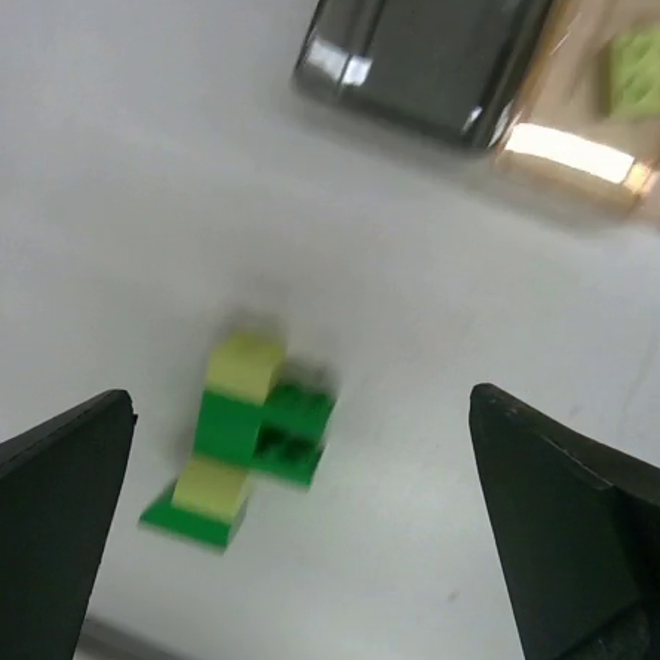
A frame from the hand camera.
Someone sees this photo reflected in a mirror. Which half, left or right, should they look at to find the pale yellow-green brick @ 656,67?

left

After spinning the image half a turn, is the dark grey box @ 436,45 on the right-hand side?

no

